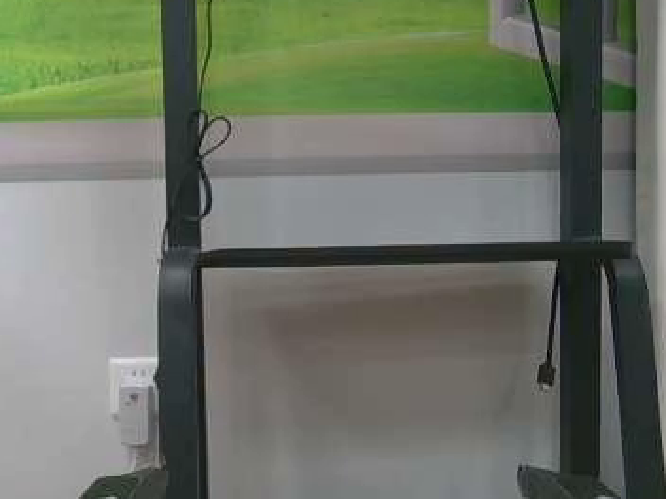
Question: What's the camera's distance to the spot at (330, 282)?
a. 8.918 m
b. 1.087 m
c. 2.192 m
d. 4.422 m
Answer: b

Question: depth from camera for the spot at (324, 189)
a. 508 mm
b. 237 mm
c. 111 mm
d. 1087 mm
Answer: d

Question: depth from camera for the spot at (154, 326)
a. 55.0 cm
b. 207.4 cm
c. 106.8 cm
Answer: c

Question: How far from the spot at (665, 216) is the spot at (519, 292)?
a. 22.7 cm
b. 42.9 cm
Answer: a

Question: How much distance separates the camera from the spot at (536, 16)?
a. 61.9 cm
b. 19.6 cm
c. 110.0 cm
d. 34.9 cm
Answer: c

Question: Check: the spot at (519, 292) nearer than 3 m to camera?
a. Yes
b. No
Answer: a

